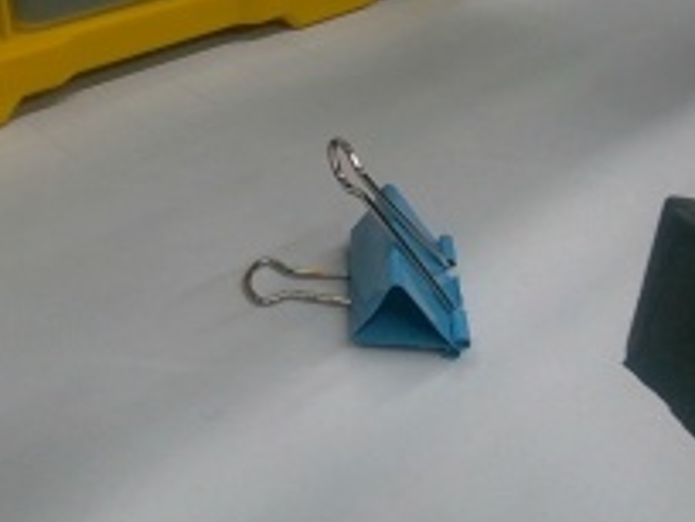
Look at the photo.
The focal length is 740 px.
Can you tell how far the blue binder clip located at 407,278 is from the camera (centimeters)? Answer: Approx. 18.2 centimeters.
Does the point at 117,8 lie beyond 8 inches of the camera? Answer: Yes.
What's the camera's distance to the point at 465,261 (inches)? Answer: Approx. 8.7 inches.
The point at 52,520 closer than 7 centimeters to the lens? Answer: No.
